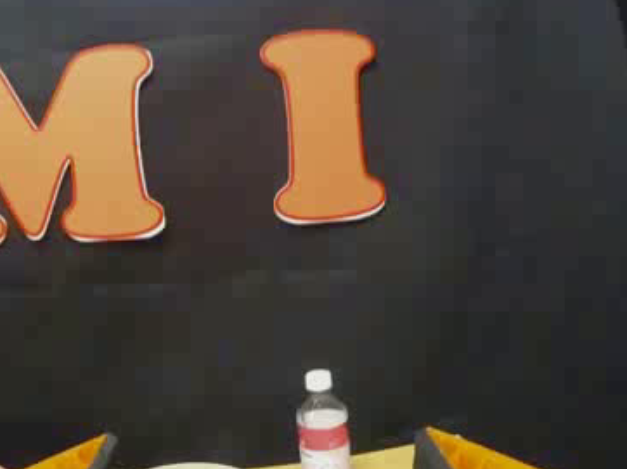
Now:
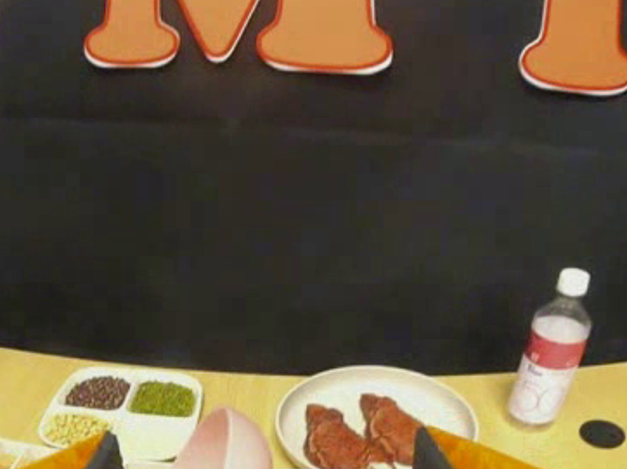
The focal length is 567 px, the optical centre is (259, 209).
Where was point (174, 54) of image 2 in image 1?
[3, 236]
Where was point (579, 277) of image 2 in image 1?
[322, 376]
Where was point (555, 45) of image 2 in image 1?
[303, 186]
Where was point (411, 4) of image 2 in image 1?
[177, 172]
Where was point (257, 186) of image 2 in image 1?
[79, 331]
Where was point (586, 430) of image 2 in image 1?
out of view
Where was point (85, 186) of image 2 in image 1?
out of view
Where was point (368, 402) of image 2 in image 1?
out of view
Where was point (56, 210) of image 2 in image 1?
out of view
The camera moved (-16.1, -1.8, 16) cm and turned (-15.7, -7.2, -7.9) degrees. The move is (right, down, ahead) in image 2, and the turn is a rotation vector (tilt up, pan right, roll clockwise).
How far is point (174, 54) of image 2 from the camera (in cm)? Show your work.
In image 1: (3, 236)
Lens distortion: too large to triangulate
Depth: about 60.7 cm
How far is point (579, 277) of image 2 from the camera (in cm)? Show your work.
In image 1: (322, 376)
Lens distortion: too large to triangulate
Depth: about 44.8 cm
